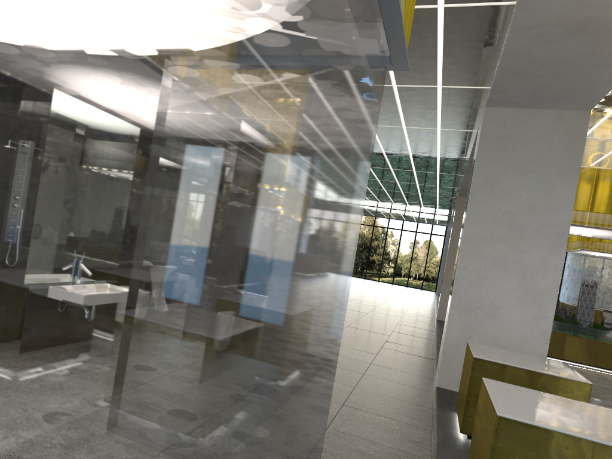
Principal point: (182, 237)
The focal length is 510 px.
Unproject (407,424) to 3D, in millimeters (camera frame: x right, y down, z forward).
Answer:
(3158, 2627, 7173)

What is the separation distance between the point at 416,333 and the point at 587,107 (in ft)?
31.4

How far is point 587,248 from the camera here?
23.8 metres

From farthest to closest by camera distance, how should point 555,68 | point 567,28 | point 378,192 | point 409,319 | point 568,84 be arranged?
1. point 378,192
2. point 409,319
3. point 568,84
4. point 555,68
5. point 567,28

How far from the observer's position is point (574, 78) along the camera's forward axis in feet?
25.0

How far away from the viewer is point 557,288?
8953 mm

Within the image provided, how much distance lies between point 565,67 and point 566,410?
5207mm

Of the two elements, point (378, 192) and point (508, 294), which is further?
point (378, 192)

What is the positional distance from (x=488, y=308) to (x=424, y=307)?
19177 mm

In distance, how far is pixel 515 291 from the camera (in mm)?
9231

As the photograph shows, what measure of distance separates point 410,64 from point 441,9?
2.17 metres

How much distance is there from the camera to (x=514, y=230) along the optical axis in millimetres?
9282

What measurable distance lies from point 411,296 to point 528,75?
28.7 m

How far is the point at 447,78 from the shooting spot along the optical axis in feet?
32.5

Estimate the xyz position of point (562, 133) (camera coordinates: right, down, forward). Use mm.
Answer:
(6747, -1836, 9032)

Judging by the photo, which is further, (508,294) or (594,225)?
(594,225)

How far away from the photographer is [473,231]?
9574 mm

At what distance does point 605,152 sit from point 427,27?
356 inches

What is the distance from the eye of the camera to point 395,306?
24.7 m

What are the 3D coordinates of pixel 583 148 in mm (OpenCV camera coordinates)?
(6997, -1548, 8894)

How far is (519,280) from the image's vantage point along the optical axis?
363 inches

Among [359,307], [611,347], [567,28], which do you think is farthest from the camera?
[359,307]
